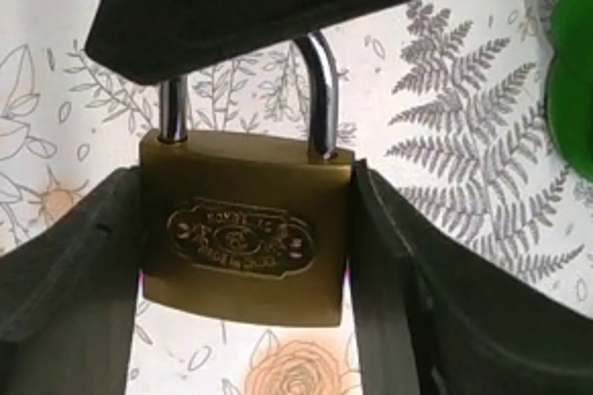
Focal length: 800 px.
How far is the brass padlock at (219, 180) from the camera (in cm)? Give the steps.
Physical span ≈ 3.5 cm
Edge pixels: (141, 180), (349, 180)
Apparent span = 349 - 141 = 208 px
Distance from the camera = focal length · physical span / apparent span = 800 · 3.5 / 208 = 13.5 cm
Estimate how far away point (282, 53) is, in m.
0.308
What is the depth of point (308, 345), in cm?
31.4
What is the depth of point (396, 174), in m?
0.327
